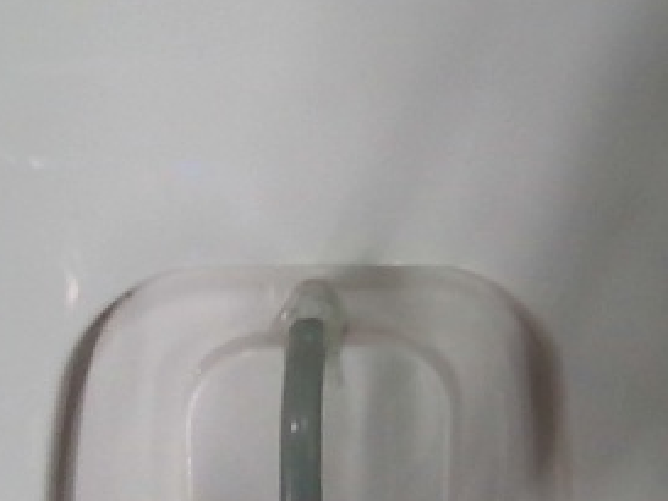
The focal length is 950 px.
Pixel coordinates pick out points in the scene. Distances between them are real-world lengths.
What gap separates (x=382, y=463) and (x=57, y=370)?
0.067 meters

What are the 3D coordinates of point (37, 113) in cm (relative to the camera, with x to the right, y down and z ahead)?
(-5.5, -2.5, 18.0)

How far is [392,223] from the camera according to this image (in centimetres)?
18.4

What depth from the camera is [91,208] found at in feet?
0.598

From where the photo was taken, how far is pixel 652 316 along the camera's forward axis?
18.8cm

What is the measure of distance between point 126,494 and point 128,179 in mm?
64

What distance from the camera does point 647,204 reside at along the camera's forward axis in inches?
7.27

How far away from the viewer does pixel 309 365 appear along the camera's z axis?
0.173 metres

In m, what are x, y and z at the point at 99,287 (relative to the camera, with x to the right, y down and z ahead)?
(-0.045, 0.007, 0.185)

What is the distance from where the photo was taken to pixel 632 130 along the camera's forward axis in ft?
0.596

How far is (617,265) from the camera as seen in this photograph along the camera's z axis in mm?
186

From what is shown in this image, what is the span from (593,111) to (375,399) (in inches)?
2.73

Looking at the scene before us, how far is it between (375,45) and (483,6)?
2.1 cm

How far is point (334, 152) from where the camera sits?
0.181 m
